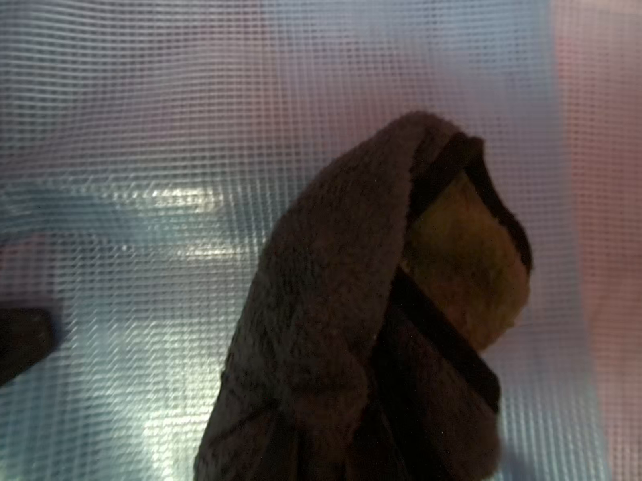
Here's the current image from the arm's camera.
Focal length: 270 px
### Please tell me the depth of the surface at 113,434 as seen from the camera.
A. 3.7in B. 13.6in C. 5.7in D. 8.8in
A

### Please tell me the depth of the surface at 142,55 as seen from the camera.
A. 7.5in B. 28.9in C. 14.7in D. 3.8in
D

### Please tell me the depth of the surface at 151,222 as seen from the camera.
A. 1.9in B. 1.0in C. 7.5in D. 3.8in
D

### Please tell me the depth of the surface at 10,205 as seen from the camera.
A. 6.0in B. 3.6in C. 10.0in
B

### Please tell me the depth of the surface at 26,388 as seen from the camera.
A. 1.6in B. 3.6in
B

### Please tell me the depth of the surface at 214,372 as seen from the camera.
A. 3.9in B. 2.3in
A

